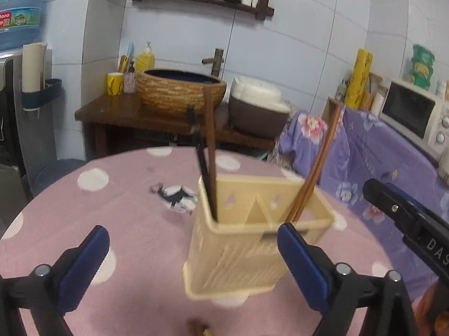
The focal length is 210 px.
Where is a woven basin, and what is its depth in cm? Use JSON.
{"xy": [168, 92], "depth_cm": 72.3}
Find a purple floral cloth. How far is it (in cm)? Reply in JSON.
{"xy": [368, 149], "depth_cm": 73.2}
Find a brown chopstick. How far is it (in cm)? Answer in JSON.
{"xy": [304, 193], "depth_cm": 22.5}
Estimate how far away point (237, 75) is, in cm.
108.3
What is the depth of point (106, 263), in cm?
26.0
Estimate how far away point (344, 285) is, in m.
0.053
